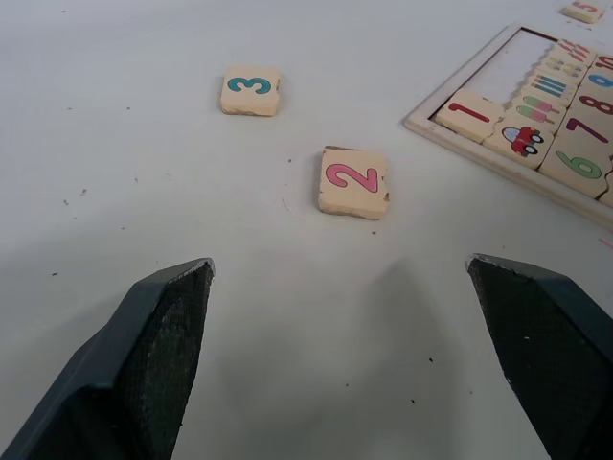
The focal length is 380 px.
Comparing the point at 303,230 and the point at 90,314, the smaller distance from the camera belongs to the point at 90,314.
The point at 246,246 lies at roughly 129 mm from the camera.
Measured in 3D, the distance from the point at 156,351 to the point at 239,284 is 54 mm.
Between the point at 156,351 and the point at 239,284, the object deeper in the scene is the point at 239,284.
